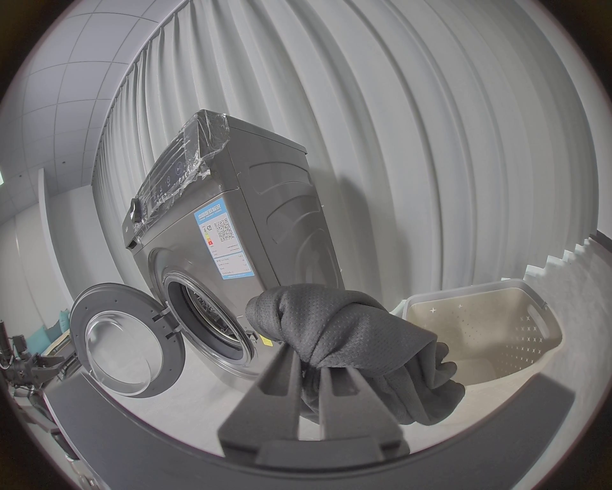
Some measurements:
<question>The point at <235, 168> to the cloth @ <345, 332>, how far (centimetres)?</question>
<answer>23.2</answer>
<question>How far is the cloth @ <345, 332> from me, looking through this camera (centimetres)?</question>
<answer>6.8</answer>
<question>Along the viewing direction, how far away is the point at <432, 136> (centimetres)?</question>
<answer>48.6</answer>
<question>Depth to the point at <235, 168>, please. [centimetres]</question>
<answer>20.8</answer>
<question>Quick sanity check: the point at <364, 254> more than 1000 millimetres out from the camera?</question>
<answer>No.</answer>
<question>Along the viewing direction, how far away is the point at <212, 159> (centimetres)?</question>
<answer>17.6</answer>
